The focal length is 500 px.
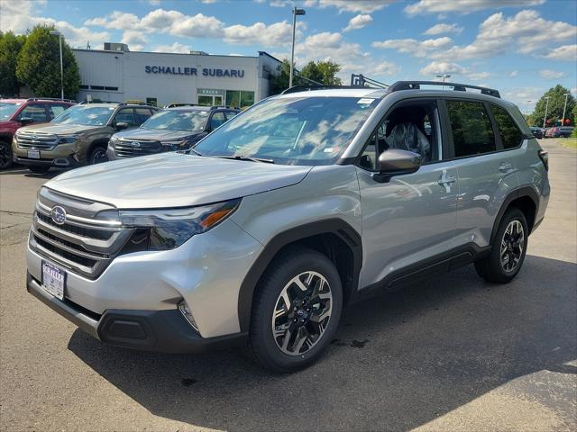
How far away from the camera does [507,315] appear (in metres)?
4.41

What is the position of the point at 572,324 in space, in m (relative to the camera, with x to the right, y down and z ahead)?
(2.41, 0.92, 4.27)

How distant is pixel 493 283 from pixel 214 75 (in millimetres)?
45224

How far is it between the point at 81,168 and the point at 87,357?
4.34 feet

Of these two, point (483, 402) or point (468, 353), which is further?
point (468, 353)

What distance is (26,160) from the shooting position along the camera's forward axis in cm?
1151

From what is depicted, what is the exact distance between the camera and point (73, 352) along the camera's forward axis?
342 centimetres

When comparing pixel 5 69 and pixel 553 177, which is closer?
pixel 553 177

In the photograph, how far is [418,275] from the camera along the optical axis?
395cm

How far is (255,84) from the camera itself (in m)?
47.2

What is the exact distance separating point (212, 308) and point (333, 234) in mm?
996

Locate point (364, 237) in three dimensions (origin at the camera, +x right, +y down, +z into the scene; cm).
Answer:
(51, 14, 338)

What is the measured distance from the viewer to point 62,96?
42969 mm

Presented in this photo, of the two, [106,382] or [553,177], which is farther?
[553,177]

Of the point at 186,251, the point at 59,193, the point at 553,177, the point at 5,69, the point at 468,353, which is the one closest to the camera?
the point at 186,251

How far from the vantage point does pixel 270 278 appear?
2900mm

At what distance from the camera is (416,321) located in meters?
4.19

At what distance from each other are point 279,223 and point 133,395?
4.34ft

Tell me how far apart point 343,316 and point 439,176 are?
53.8 inches

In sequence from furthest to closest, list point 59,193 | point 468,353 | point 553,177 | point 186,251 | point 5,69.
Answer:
point 5,69 > point 553,177 > point 468,353 > point 59,193 > point 186,251

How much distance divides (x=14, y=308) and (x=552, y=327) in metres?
4.44

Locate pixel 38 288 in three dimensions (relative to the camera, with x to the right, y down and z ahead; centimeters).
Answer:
(-156, 45, 314)

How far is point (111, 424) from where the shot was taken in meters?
2.66
